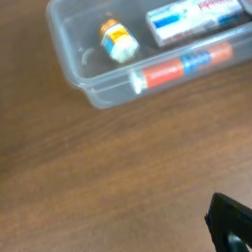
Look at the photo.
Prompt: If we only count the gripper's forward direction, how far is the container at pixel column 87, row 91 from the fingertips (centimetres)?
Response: 19.0 cm.

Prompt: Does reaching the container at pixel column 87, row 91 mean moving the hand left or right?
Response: Left.

